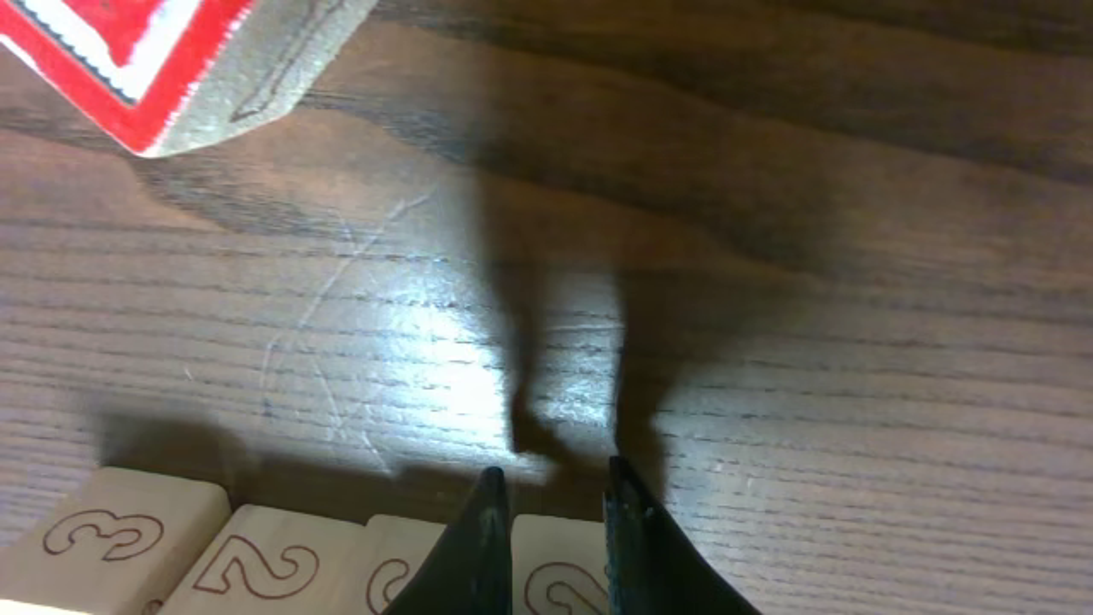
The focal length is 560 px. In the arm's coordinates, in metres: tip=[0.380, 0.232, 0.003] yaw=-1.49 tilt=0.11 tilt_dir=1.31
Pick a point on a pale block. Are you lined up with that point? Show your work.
Pale block: pixel (99, 562)
Where the gripper would land: (546, 465)
Gap right in the picture ≈ -0.077 m
Gap up in the picture ≈ -0.013 m
Picture right, in the arm's axes = (cos(yaw), sin(yaw)) = (cos(-1.49), sin(-1.49)) = (0.081, -0.997)
Picture up, in the arm's axes = (-sin(yaw), cos(yaw)) = (0.997, 0.081)
Move = gap right × picture right + gap up × picture up = -0.077 × (0.081, -0.997) + (-0.013) × (0.997, 0.081) = (-0.019, 0.076) m
Goal = tip + move = (0.380, 0.232) + (-0.019, 0.076) = (0.361, 0.308) m
Distance to move = √((-0.019)² + 0.076²) = 0.078 m
Lined up (within 0.02 m)? 0.078 ≥ 0.02, so no
